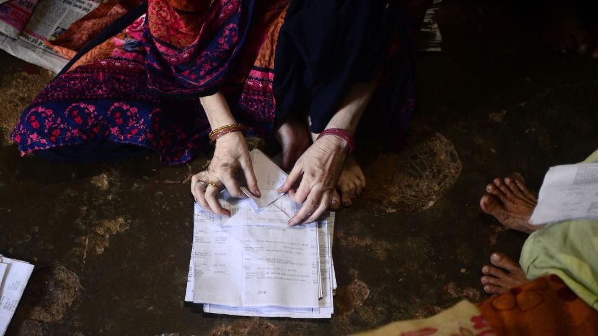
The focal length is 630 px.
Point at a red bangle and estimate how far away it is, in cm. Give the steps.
Pixel: (341, 135)
Opposite edges: (324, 130), (354, 142)
Size in the image = √((354 - 324)² + (142 - 130)²) = 32 px
Physical size ≈ 6.0 cm
Depth = focal length · physical size / size in the image = 630 · 6.0 / 32 = 118.1 cm
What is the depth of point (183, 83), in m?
1.15
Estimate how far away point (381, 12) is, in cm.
108.1
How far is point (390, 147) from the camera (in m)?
1.27
